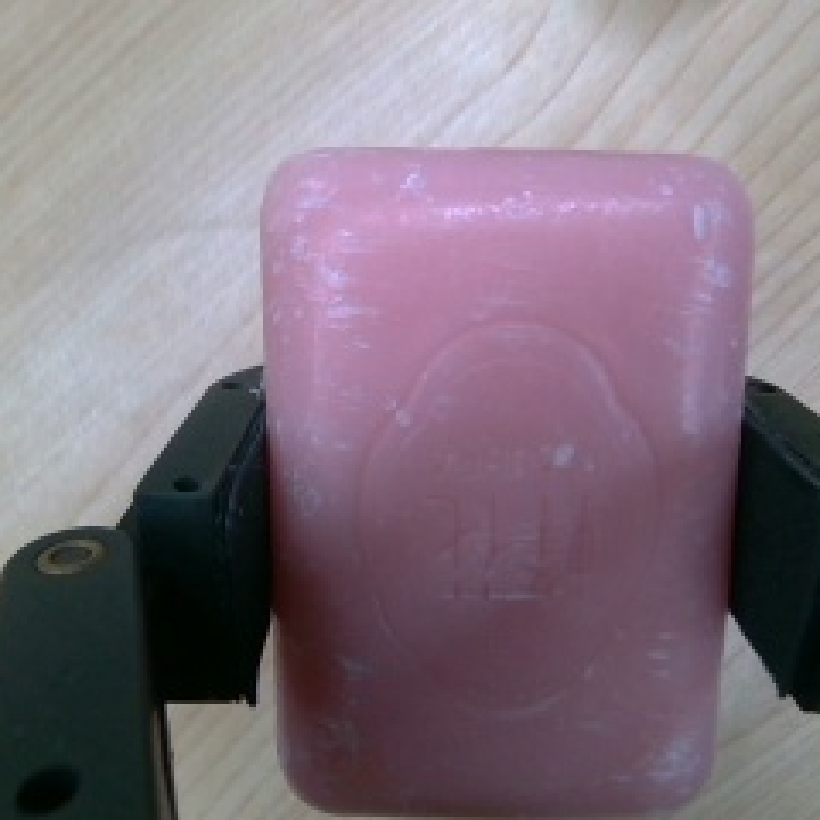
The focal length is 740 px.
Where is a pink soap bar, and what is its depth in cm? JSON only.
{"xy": [507, 288], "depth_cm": 7.7}
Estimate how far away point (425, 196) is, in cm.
7.7
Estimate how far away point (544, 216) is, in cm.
7.6
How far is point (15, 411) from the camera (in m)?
0.150
